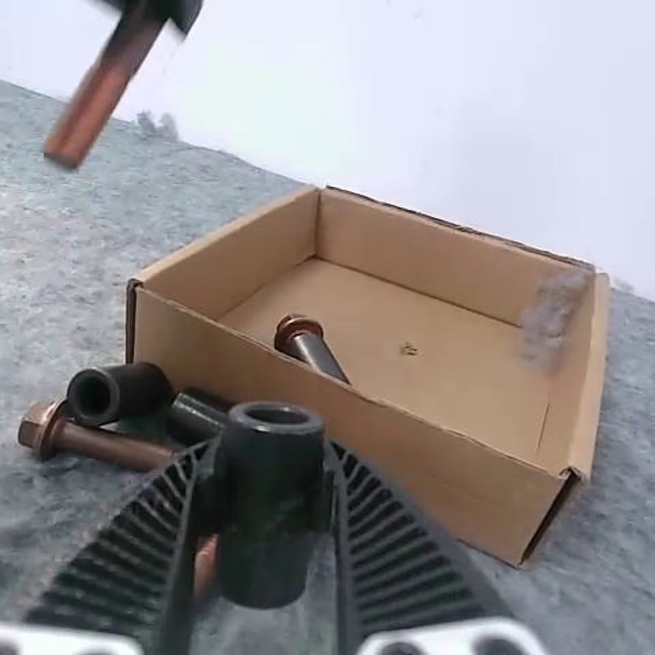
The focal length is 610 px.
the spare sleeve located at (113, 393) - width: 1.7 centimetres
the black sleeve located at (269, 526) observed depth: 11.1 centimetres
the spare sleeve located at (113, 393) end-to-end length: 3.5 centimetres
